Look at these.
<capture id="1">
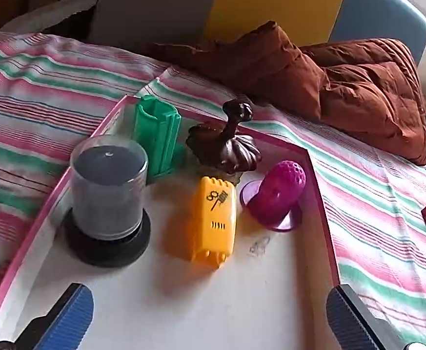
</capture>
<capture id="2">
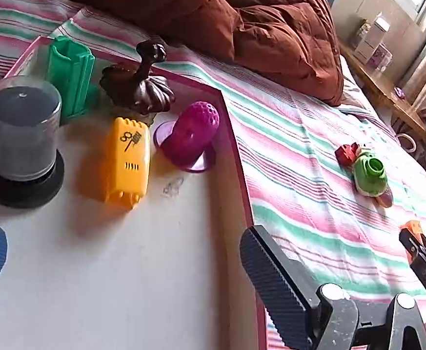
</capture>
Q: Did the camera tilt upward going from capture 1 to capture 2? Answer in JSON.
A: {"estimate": "no"}
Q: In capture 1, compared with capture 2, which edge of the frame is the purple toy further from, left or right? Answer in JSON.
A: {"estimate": "left"}
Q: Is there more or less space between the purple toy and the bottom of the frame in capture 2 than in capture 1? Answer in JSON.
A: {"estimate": "more"}
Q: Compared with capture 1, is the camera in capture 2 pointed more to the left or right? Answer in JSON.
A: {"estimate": "right"}
